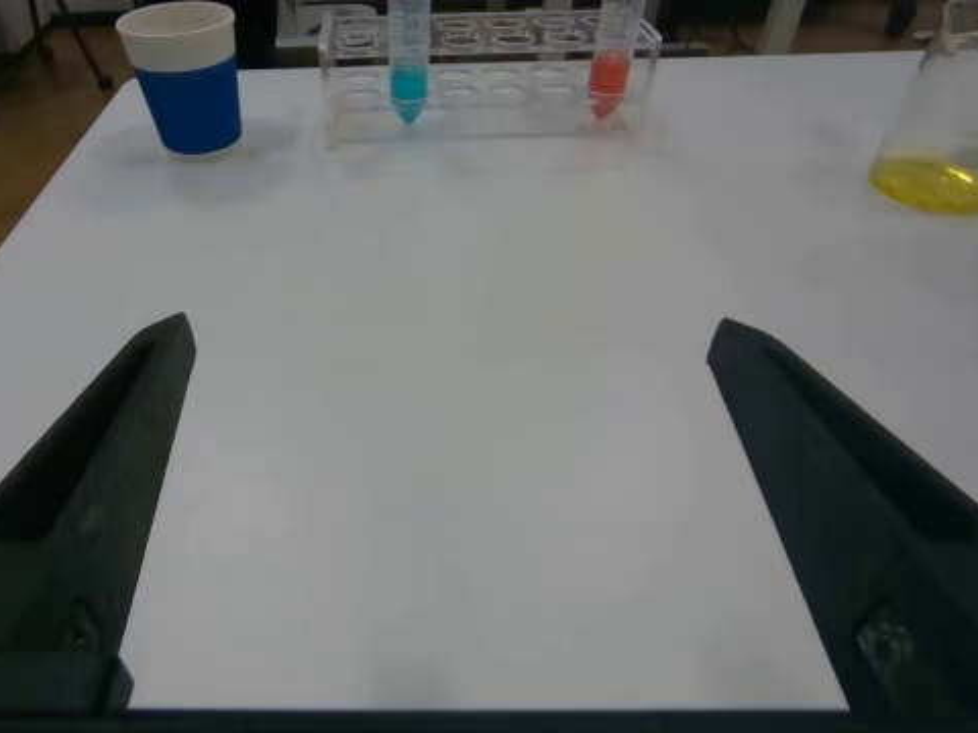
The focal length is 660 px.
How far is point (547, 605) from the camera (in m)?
0.234
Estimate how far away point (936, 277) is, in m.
0.367
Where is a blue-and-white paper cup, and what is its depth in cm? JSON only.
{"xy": [182, 90], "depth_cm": 43.8}
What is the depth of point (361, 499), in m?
0.268
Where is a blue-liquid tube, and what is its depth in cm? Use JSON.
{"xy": [414, 29], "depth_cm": 44.9}
